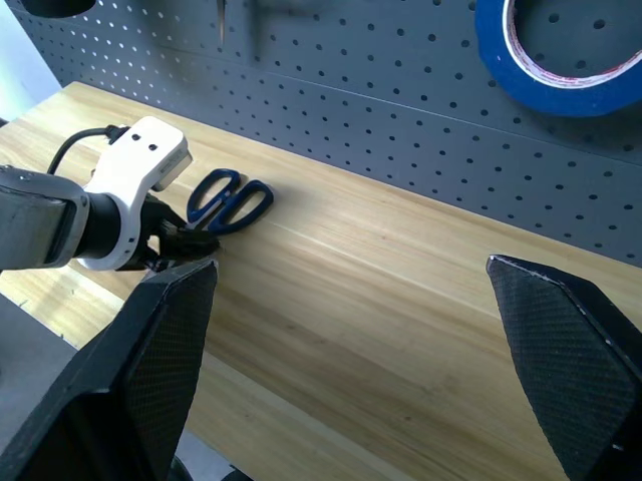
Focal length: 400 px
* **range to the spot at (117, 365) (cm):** 6.0
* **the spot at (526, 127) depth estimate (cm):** 30.1
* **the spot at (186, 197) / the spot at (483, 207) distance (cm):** 31.5
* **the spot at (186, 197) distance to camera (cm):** 44.4
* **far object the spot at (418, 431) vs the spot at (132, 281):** spot at (132, 281)
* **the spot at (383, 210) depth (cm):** 40.2
